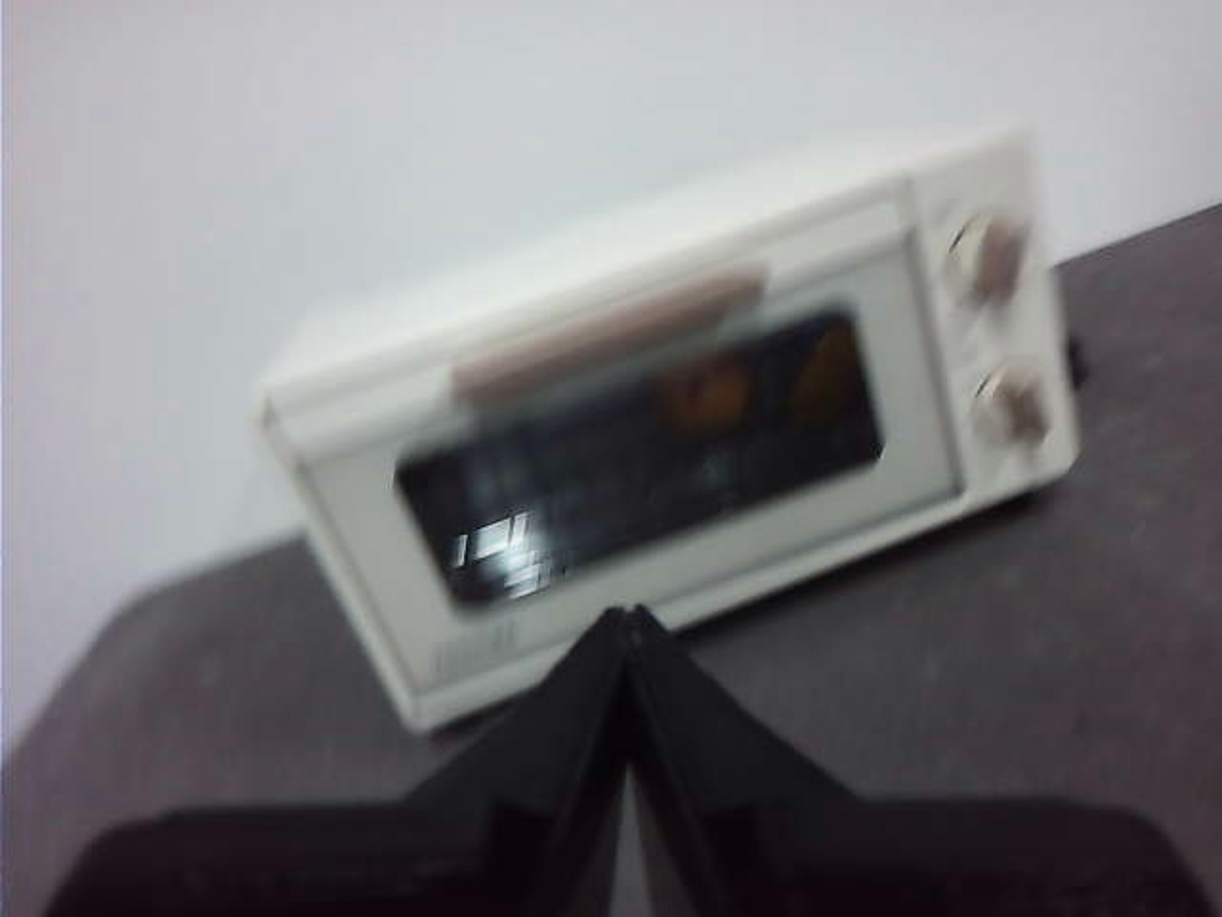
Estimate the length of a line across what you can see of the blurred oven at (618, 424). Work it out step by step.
Real span ≈ 35.1 cm
Edges: (311, 546), (1043, 256)
Span in the image = √((1043 − 311)² + (546 − 256)²) = 787 px
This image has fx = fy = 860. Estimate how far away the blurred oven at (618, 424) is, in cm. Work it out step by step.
Depth = focal length × real span ÷ span in the image = 860 × 35.1 ÷ 787 = 38.4 cm
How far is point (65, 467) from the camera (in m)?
0.74
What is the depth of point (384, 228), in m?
0.73
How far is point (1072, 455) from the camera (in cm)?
44.3
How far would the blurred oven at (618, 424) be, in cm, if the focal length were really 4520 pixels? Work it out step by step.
Depth = focal length × real span ÷ span in the image = 4520 × 35.1 ÷ 787 = 201.6 cm
